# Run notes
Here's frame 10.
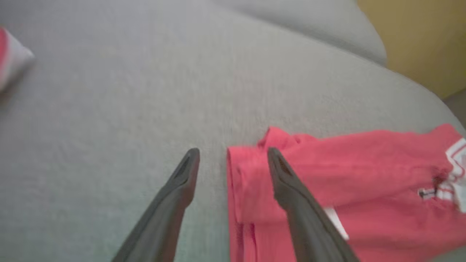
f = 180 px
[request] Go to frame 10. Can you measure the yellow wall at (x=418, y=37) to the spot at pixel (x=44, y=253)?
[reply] Roughly 93.5 cm.
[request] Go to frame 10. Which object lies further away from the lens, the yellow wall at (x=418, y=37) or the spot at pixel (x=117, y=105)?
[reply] The yellow wall at (x=418, y=37).
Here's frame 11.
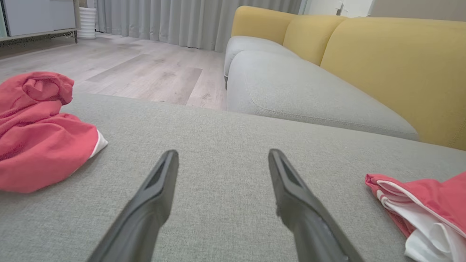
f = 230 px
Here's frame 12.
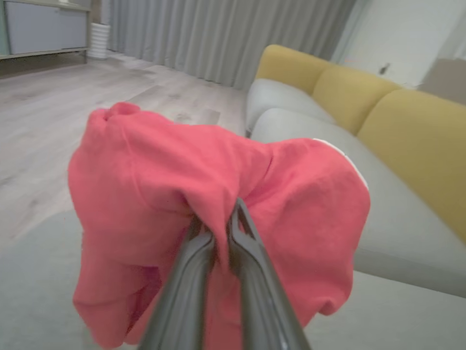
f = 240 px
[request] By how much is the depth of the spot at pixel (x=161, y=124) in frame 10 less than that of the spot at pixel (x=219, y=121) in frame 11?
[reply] 25.8 cm.
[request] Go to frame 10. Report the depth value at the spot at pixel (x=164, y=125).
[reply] Roughly 15.2 cm.
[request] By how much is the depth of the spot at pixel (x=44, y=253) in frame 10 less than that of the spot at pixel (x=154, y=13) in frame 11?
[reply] 324.7 cm.
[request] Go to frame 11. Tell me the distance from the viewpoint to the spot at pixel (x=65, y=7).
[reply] Roughly 218.3 cm.
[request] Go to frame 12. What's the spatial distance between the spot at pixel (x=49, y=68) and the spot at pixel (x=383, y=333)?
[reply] Roughly 264.6 cm.
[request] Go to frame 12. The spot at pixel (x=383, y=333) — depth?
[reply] Roughly 30.6 cm.
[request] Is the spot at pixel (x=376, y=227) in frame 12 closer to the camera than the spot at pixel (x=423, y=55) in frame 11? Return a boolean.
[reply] True
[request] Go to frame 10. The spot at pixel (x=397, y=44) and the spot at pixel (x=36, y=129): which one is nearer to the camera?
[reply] The spot at pixel (x=36, y=129).
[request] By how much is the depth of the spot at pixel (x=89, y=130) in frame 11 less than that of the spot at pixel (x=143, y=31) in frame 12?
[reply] 285.0 cm.
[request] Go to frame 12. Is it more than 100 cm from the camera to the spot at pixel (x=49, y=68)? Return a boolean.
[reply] True
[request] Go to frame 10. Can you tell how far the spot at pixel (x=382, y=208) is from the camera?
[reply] Roughly 17.4 cm.
